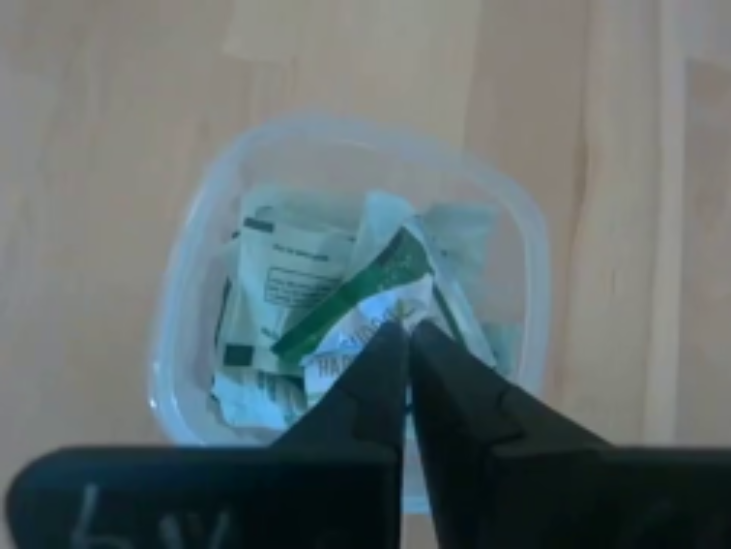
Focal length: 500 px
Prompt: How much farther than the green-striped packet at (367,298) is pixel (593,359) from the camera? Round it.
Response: 7 centimeters.

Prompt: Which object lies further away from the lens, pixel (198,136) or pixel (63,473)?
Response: Pixel (198,136).

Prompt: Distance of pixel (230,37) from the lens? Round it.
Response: 18 centimeters.

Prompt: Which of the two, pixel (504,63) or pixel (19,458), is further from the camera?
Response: Pixel (504,63).

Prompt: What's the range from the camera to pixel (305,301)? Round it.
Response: 12 centimeters.

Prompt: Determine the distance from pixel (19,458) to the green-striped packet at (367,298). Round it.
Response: 11 centimeters.

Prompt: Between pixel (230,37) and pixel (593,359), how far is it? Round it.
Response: 17 centimeters.

